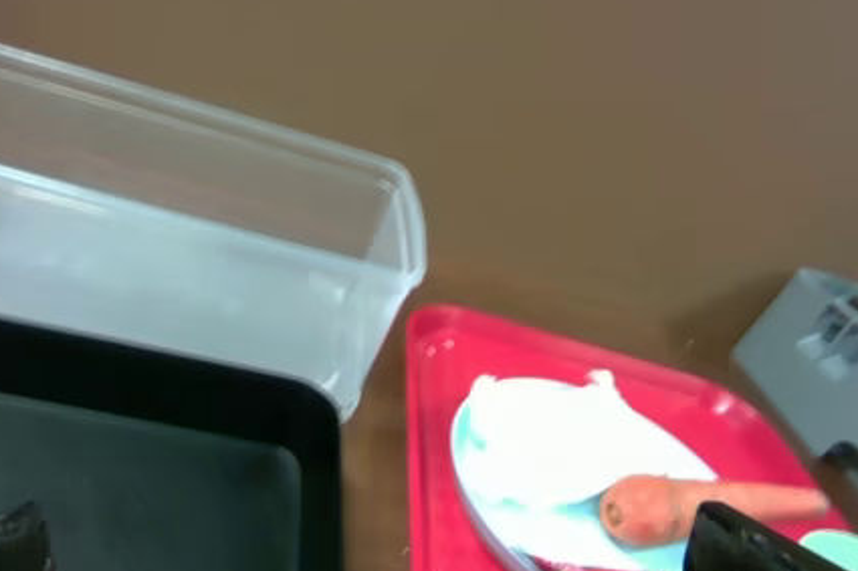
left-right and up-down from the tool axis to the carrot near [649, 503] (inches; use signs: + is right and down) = 5.7, 6.7
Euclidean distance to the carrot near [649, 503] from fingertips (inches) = 11.5
